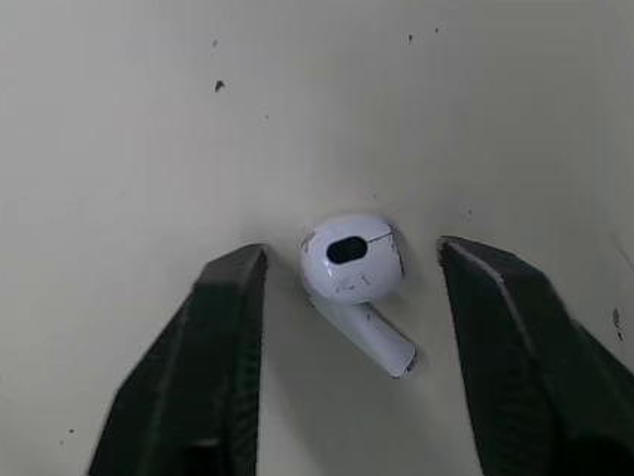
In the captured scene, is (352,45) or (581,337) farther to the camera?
(352,45)

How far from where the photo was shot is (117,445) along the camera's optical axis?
0.207 ft

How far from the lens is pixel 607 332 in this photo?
106 mm

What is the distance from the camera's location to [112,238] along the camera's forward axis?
0.102 meters

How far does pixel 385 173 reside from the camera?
0.326 ft

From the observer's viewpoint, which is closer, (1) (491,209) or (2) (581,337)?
(2) (581,337)

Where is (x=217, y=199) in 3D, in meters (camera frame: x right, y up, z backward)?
(-0.018, 0.007, -0.101)

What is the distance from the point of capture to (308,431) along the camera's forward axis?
0.351ft

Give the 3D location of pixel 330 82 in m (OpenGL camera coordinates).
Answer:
(0.002, 0.026, -0.096)

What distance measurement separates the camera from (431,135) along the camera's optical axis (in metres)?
0.098

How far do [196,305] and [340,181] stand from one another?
0.036 metres

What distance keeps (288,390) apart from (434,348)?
27 millimetres

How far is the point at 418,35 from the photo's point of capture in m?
0.095

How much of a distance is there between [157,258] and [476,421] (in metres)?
0.059

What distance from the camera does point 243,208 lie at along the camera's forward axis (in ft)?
0.331

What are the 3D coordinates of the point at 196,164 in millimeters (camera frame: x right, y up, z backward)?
(-21, 13, -99)

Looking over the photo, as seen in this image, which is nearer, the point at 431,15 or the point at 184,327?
the point at 184,327

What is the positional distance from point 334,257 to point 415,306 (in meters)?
0.018

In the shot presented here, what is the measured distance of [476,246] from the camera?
94 millimetres

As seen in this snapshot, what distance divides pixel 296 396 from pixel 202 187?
0.041 metres
